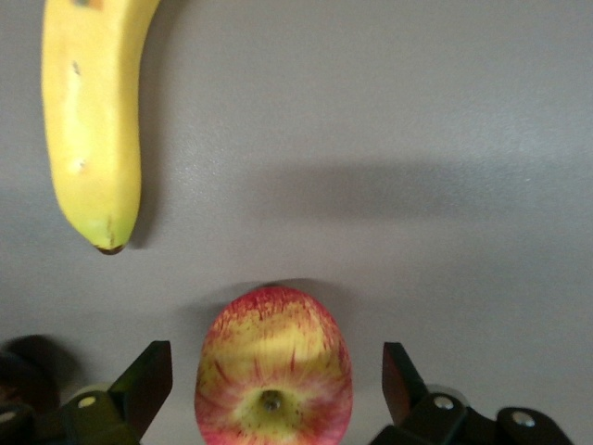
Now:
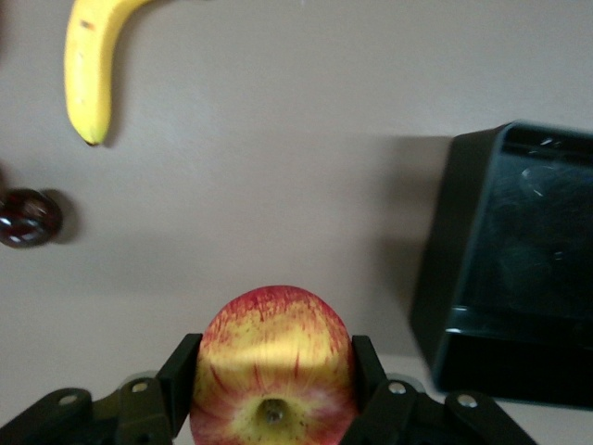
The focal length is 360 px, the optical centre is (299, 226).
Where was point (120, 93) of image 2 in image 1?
[159, 140]
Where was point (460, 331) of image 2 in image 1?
out of view
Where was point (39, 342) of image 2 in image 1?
out of view
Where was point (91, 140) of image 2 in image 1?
[108, 244]
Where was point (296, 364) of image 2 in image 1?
moved
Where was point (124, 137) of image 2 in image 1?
[170, 225]
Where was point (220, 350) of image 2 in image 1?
moved
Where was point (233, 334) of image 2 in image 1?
moved
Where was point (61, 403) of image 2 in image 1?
on the gripper
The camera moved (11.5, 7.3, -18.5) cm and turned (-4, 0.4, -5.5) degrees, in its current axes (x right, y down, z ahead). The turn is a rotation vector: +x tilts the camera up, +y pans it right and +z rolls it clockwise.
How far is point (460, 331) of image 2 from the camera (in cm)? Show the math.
Match in image 1: out of view, so can't triangulate
Estimated depth: about 41.8 cm
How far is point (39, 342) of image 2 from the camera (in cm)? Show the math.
Match in image 1: out of view, so can't triangulate
Estimated depth: about 41.9 cm
